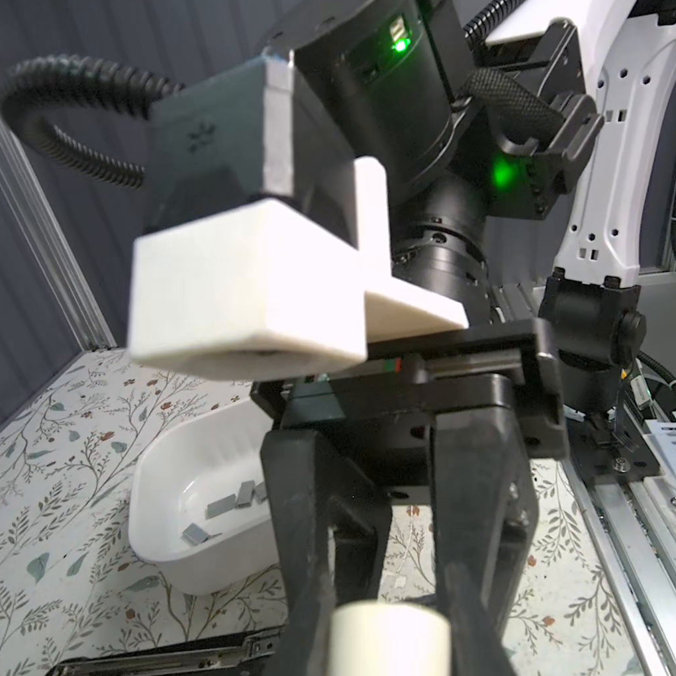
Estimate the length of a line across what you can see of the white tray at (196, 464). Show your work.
Actual size ≈ 16.3 cm
Opposite edges: (198, 417), (205, 593)
Size in the image = √((205 − 198)² + (593 − 417)²) = 176 px
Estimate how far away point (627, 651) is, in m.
0.30
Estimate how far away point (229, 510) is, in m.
0.44
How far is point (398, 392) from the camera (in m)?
0.13
